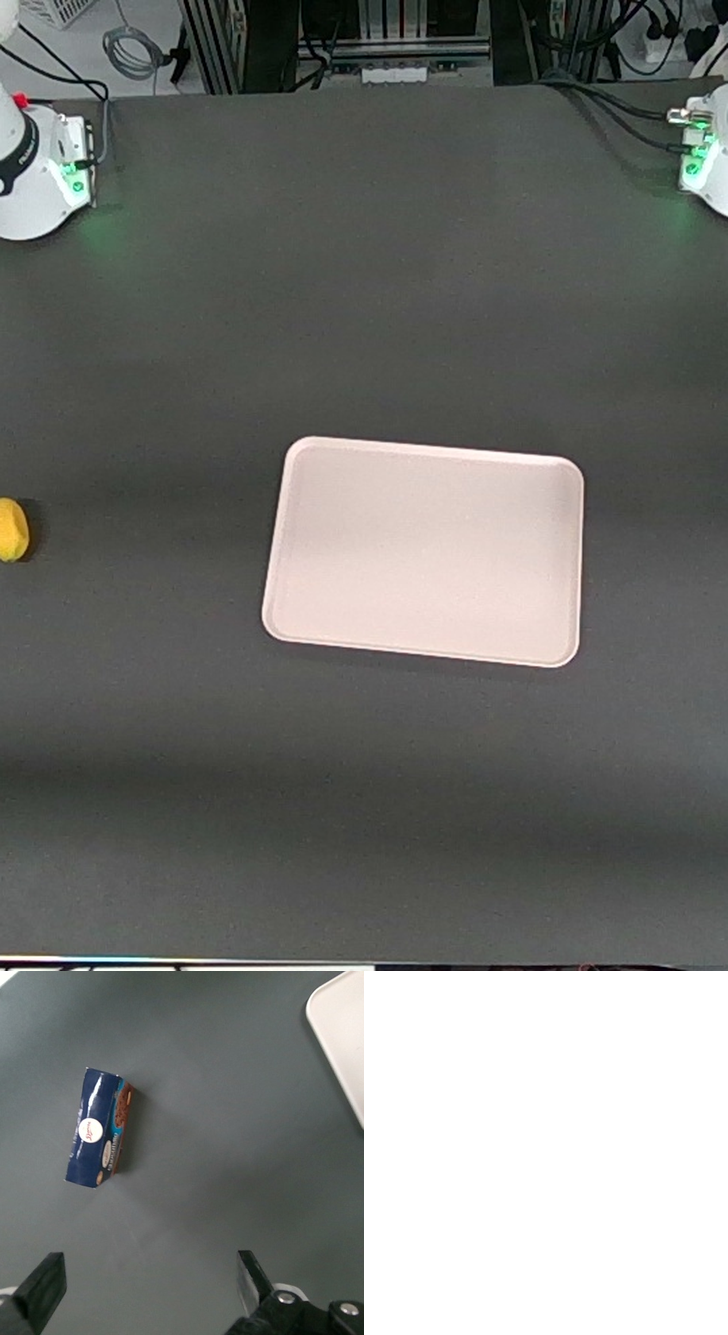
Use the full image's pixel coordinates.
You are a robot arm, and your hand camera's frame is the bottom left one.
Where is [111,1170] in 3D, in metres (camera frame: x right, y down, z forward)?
(-0.113, 0.027, 0.467)

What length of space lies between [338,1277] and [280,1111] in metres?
0.317

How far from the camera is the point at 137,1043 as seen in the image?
1.601ft

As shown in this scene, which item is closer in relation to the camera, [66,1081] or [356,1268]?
[66,1081]

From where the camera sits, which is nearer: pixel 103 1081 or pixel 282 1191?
pixel 103 1081

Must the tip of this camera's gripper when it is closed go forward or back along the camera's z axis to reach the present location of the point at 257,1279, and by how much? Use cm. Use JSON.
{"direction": "back", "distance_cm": 4.6}

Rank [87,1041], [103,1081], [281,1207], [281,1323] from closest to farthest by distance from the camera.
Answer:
[281,1323]
[103,1081]
[87,1041]
[281,1207]

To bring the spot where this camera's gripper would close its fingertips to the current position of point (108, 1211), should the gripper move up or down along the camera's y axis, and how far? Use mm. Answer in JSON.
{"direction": "down", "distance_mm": 50}

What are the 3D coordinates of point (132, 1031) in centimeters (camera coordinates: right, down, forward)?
(-8.1, -20.1, 48.6)

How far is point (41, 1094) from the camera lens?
0.495m

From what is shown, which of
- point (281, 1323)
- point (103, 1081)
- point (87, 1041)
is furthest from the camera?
point (87, 1041)

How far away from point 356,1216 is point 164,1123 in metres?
0.371

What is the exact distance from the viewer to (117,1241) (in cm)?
52.5

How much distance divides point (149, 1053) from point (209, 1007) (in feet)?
0.399

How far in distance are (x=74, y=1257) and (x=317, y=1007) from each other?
59.6 centimetres

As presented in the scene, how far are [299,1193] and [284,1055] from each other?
0.235 m

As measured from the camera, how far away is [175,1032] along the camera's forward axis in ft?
1.597

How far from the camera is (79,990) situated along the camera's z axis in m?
0.478

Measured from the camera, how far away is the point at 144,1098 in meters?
0.498

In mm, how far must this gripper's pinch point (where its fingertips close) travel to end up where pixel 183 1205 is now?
359

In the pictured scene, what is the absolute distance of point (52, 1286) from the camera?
0.130 meters

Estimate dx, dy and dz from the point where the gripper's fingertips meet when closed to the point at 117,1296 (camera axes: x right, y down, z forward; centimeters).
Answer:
(-10.2, 21.1, 37.3)

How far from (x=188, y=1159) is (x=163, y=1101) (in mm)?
108

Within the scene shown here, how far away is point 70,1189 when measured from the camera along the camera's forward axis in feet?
1.686

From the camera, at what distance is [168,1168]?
0.511 metres

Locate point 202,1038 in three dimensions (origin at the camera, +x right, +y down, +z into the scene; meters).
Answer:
(0.034, -0.189, 0.488)

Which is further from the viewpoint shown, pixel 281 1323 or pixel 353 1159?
pixel 353 1159
